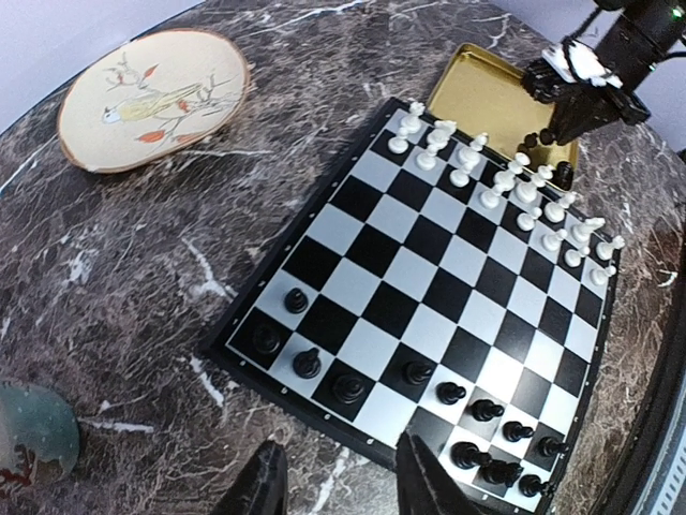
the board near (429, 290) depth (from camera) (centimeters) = 26
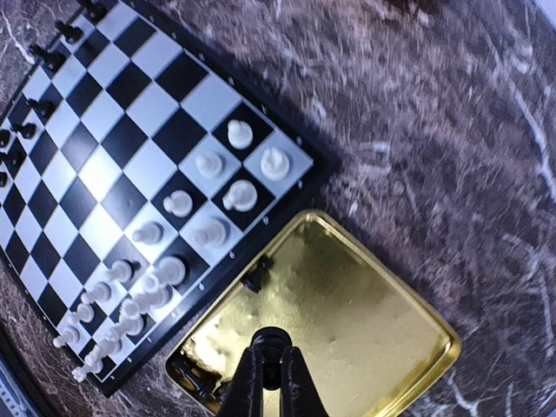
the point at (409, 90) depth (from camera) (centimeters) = 20
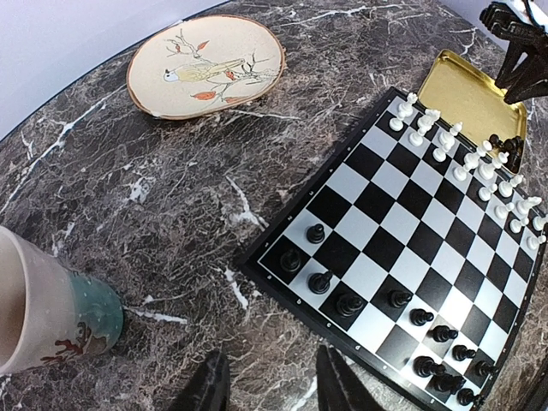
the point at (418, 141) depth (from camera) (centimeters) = 29
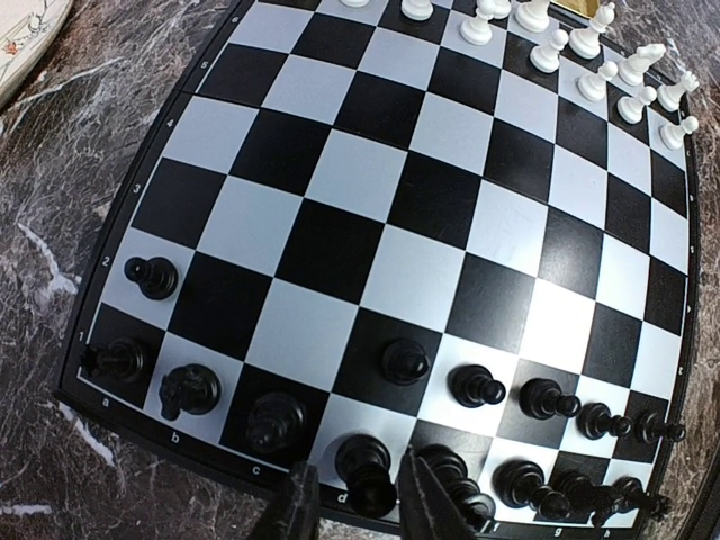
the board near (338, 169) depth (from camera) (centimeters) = 14
